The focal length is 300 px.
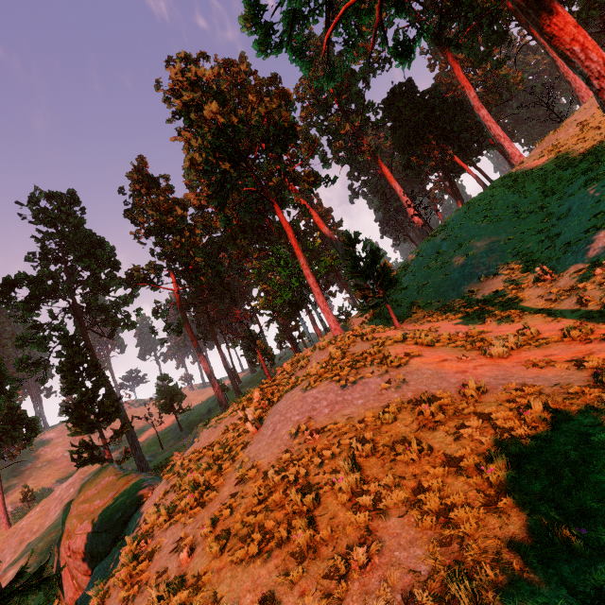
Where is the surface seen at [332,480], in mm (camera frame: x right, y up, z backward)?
(533, -3189, -5414)

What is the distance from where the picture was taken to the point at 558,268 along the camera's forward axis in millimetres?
13625

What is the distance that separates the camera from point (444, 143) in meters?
47.0

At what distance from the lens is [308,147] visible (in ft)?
108

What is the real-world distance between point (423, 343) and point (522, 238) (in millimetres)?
12733

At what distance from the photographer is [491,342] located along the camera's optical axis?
9648 millimetres

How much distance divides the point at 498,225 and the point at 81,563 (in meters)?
29.4

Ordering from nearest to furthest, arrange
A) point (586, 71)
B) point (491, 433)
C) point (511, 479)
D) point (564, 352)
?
point (511, 479) < point (491, 433) < point (586, 71) < point (564, 352)

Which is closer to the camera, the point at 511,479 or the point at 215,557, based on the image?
the point at 511,479

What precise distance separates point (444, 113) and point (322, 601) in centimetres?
5596

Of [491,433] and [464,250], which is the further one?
[464,250]

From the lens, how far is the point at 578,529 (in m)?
3.11

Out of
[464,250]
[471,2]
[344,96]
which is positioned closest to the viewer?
[464,250]

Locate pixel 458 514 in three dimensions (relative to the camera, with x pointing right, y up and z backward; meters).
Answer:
(2.05, -2.78, -3.96)

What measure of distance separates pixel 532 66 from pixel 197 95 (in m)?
97.8

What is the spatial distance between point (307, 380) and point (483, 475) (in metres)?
5.80

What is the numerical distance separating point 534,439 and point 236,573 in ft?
17.1

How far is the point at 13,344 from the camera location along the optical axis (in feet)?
248

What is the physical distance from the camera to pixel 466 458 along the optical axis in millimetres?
4875

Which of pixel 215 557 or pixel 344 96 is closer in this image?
pixel 215 557

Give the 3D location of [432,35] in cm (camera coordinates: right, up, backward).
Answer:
(1434, 2946, -3338)

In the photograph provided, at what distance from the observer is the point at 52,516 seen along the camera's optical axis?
38.2 m

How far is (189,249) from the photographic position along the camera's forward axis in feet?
102
